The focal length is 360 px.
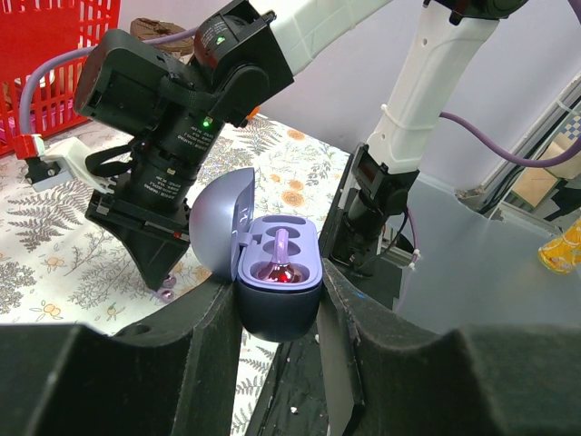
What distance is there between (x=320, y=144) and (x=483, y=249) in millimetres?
381

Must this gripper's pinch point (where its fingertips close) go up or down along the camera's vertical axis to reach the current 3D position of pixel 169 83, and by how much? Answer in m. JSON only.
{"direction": "up", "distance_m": 0.123}

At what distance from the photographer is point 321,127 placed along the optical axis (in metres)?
0.81

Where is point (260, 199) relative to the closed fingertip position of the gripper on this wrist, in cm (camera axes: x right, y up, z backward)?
(-3.6, 5.3, -42.8)

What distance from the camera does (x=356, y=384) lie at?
0.07 metres

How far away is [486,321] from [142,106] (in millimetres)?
543

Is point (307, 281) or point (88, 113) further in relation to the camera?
point (88, 113)

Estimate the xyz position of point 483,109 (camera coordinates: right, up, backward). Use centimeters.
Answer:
(39.3, 21.9, -69.2)

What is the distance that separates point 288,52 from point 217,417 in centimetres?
27.1

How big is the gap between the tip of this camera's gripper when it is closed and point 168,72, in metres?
0.20

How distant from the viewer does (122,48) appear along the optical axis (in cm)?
24.8

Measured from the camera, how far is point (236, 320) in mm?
122

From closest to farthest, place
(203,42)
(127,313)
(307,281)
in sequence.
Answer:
(307,281)
(203,42)
(127,313)

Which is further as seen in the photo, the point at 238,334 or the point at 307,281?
the point at 238,334

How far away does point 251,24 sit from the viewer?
0.27m

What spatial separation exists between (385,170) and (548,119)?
40.9cm

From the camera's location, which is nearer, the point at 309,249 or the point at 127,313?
the point at 309,249

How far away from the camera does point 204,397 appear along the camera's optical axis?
0.07 meters

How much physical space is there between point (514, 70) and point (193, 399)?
0.78 m

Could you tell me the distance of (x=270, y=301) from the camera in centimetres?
10.2

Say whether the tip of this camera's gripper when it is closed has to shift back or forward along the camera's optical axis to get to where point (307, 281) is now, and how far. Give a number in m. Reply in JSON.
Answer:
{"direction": "back", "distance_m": 0.043}

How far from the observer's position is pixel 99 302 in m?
0.38

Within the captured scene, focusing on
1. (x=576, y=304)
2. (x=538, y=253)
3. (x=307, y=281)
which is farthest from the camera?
(x=538, y=253)

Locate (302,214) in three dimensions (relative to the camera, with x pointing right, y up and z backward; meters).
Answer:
(0.032, 0.011, -0.581)

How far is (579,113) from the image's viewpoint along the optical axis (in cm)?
61.9

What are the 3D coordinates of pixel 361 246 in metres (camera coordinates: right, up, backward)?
(0.122, -0.039, -0.553)

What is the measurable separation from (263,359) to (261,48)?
30.5 cm
